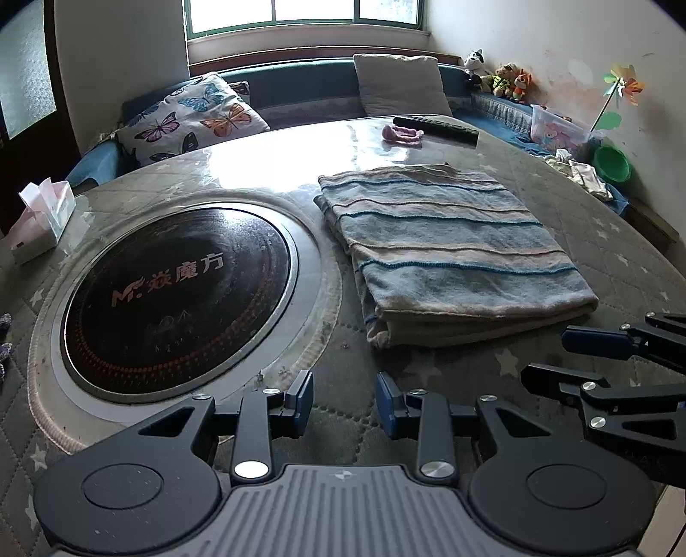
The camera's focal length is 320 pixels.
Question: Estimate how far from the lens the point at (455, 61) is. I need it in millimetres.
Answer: Approximately 2003 millimetres

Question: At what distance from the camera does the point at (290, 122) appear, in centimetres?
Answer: Approximately 157.7 centimetres

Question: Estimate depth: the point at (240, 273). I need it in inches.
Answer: Approximately 9.9 inches

